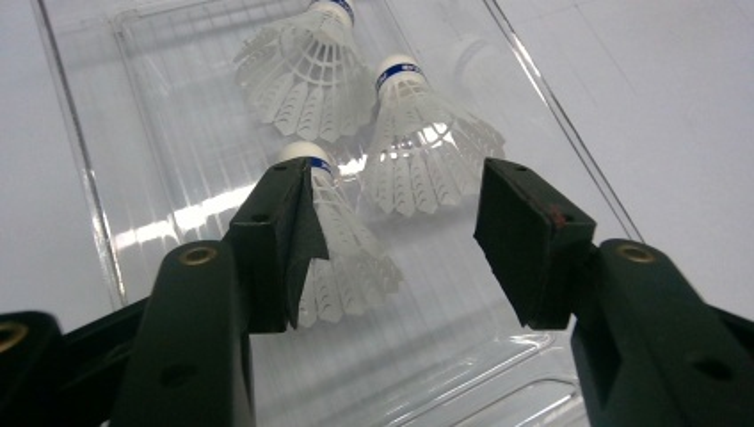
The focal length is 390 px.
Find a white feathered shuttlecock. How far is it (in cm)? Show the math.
Position in the image: (303, 75)
Opposite edges: (245, 93), (362, 61)
Size in the image = sqrt((362 - 245)^2 + (93 - 61)^2) = 121 px
Physical size: about 6.1 cm
Depth = focal length * physical size / size in the image = 390 * 6.1 / 121 = 19.7 cm
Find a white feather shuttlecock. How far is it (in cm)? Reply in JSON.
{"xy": [349, 281], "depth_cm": 18.4}
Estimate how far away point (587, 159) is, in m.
0.225
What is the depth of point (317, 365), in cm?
17.4
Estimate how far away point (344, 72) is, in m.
0.207
